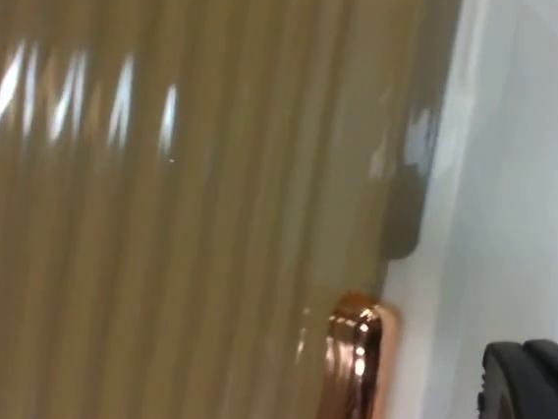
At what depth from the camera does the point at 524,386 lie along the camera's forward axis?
96 millimetres

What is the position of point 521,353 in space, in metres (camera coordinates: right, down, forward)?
(0.044, 0.026, 0.110)

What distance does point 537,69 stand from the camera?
0.813ft

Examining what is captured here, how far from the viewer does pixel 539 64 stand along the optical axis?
0.248 meters

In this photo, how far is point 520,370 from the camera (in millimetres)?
102

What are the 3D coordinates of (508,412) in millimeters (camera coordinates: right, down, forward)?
(38, 33, 99)

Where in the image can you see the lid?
(165,220)

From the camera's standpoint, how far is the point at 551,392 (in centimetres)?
9.4

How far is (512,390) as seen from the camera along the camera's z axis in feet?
0.318

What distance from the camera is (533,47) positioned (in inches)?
9.76

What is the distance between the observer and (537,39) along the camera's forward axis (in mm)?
250
